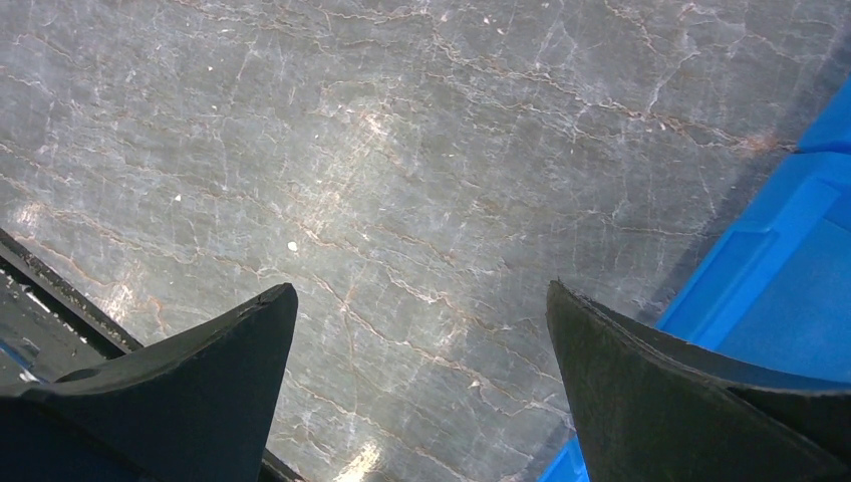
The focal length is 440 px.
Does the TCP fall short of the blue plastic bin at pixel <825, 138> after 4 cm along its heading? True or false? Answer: True
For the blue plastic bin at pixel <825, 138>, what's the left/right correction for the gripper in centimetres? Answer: 18.4 right
